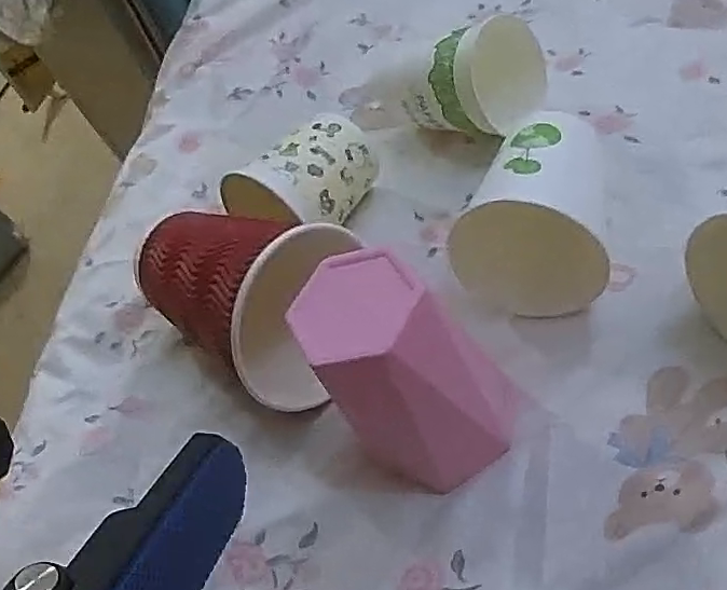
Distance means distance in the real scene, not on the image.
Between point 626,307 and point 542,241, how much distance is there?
55mm

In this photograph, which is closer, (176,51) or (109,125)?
(176,51)

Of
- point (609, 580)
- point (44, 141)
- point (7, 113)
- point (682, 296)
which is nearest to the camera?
point (609, 580)

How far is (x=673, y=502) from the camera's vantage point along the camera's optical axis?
0.223m

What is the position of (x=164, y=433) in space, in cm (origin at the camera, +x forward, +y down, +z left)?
(34.8, 7.5, 11.1)

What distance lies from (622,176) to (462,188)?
0.091 m

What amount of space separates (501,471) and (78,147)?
180.7 cm

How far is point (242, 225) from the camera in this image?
1.021ft

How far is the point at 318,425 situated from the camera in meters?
0.319

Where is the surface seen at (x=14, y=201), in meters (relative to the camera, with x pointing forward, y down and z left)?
(1.780, -0.252, 1.060)

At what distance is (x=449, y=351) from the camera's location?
23.4 centimetres

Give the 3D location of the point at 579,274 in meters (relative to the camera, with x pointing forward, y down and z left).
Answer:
(0.276, -0.009, -0.093)

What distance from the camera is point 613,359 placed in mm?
274

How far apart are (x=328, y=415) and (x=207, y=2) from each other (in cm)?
48.9

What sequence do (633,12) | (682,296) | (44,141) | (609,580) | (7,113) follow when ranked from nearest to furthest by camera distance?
(609,580) → (682,296) → (633,12) → (44,141) → (7,113)

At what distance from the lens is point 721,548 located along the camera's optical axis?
0.202m

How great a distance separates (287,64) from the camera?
0.519m

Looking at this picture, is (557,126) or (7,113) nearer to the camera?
(557,126)

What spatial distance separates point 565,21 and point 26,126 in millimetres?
2187

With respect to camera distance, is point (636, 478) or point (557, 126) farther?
point (557, 126)

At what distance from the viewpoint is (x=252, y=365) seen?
290 millimetres

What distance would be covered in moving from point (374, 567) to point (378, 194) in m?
0.217

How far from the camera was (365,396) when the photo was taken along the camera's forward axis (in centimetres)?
23.1
